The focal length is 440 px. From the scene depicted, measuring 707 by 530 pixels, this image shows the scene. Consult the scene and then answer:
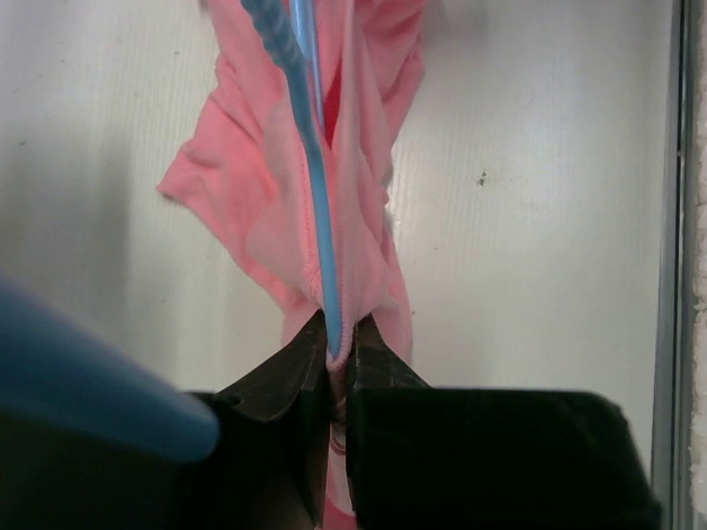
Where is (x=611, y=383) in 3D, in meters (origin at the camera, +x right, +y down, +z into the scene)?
(0.165, 0.076, 0.281)

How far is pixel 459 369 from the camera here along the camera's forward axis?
11.33 inches

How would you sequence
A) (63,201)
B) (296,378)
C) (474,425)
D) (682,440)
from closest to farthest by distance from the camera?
(474,425) < (296,378) < (682,440) < (63,201)

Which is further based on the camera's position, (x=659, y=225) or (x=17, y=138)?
(x=17, y=138)

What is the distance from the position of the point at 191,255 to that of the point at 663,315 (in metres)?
0.312

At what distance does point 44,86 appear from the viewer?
317 mm

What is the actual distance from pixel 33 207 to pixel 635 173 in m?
0.410

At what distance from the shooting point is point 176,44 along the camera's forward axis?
1.018ft

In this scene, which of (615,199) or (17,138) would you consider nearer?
(615,199)

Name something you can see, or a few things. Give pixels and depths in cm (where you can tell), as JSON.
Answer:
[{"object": "white table", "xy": [536, 223], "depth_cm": 28.8}, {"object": "hanger", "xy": [314, 167]}, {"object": "t-shirt", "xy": [276, 199]}]

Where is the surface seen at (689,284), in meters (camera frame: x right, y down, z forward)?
(0.213, 0.012, 0.278)

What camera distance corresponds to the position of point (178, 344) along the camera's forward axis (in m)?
0.303

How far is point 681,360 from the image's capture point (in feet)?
0.907

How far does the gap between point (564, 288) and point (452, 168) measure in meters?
0.107

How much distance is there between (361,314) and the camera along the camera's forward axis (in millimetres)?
134

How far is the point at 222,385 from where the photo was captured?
30.0 centimetres

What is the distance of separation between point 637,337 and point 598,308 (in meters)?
0.031

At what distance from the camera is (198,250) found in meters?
0.304
